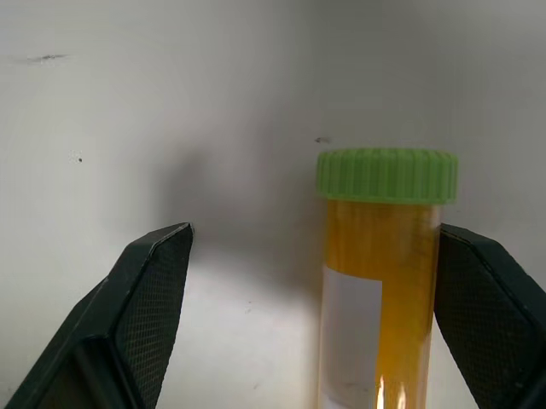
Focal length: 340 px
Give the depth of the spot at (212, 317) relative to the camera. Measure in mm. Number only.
110

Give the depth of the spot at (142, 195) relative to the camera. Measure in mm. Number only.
108

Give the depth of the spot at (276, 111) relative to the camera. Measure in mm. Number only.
107

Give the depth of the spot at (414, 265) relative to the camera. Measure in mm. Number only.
80

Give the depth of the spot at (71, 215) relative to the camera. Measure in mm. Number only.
109

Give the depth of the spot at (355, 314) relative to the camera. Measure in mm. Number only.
82

